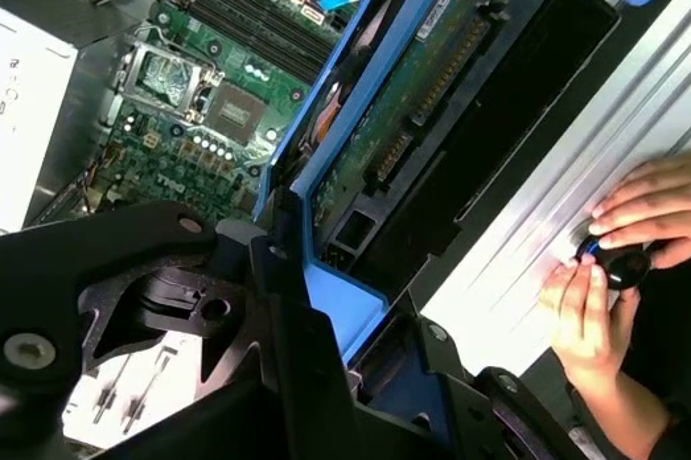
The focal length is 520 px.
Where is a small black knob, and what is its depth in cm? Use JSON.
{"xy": [625, 265], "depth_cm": 48.9}
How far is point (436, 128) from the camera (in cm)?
12.2
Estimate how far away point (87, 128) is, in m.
0.391
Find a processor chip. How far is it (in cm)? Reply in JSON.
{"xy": [235, 113], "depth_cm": 43.3}
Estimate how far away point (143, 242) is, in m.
0.095
